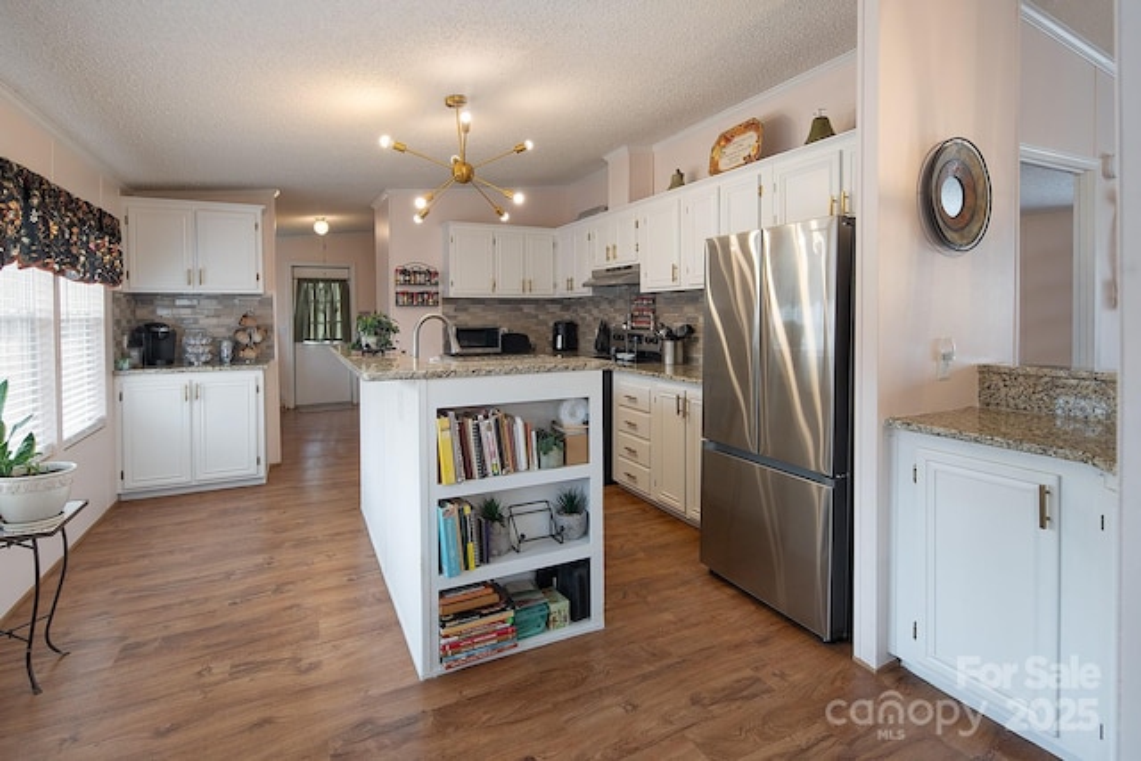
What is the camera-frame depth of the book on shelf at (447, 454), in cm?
226.6
